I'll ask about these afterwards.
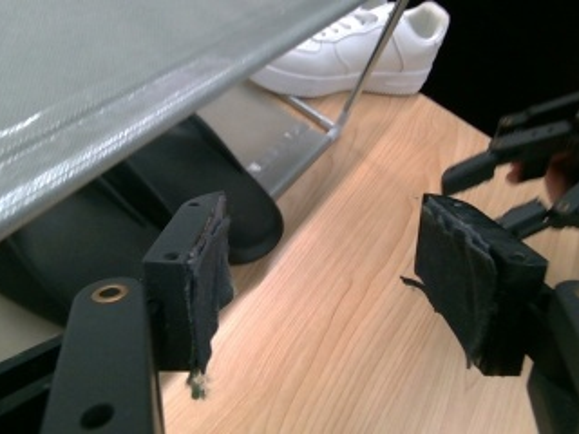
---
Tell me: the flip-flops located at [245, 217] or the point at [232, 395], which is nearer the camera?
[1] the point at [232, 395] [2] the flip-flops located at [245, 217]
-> [1]
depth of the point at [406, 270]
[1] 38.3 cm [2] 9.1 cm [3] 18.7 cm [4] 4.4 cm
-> [1]
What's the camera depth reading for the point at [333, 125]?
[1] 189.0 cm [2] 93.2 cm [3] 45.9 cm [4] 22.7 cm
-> [3]
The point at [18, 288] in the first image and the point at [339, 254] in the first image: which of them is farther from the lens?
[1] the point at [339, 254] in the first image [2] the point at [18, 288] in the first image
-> [1]
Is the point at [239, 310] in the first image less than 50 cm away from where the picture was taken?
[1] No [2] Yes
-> [2]
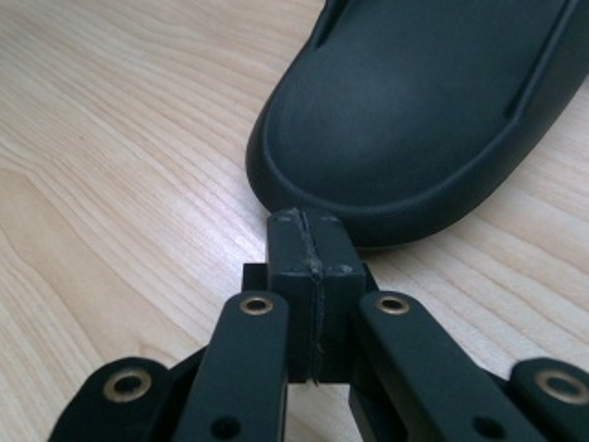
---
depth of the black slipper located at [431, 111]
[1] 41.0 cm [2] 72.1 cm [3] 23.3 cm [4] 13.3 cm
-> [4]
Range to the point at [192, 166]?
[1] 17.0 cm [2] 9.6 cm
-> [1]
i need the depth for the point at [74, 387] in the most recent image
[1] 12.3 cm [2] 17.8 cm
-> [1]
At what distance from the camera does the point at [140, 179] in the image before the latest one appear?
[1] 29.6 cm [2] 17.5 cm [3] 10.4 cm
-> [1]
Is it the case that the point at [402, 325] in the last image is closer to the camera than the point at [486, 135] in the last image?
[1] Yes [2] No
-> [1]
